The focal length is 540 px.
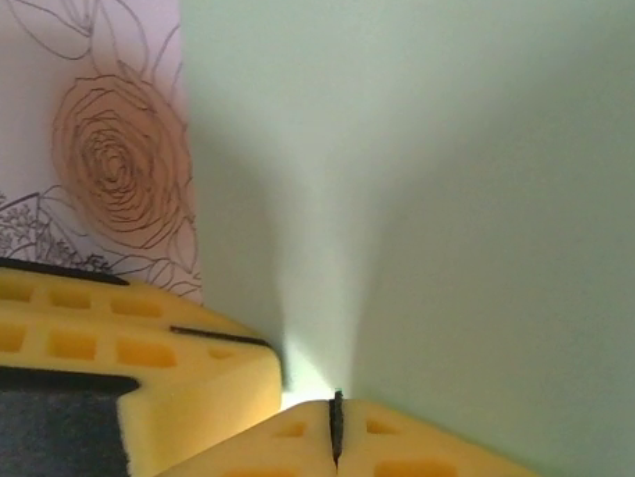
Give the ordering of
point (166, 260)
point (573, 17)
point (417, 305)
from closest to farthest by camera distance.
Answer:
1. point (573, 17)
2. point (417, 305)
3. point (166, 260)

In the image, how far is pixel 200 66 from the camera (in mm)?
101

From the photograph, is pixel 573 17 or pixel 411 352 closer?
pixel 573 17

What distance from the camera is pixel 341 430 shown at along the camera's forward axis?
0.08 metres

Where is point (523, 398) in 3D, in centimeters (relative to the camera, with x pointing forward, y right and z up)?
(8.9, 3.4, -2.6)

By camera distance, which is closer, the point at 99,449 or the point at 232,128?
the point at 99,449

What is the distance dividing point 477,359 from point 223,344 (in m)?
0.05

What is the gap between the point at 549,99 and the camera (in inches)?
2.95

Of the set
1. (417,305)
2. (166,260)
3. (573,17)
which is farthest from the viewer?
(166,260)

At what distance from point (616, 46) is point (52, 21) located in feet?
0.35

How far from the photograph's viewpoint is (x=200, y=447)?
0.09 meters

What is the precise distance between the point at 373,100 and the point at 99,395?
2.38 inches

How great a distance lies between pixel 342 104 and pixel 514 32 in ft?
0.10

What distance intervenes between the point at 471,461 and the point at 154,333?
0.06 m

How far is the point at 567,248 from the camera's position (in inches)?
3.13

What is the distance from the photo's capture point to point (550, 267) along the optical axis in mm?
81

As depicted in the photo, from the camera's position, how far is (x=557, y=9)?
7.2 cm

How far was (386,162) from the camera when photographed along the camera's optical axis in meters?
0.09

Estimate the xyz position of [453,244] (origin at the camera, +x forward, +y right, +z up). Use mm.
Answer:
(88, 22, -1)

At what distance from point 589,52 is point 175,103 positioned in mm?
74

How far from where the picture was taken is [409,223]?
90mm

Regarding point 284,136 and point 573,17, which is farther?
point 284,136

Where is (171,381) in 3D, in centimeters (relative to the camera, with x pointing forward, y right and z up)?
(8.7, -2.3, -2.2)
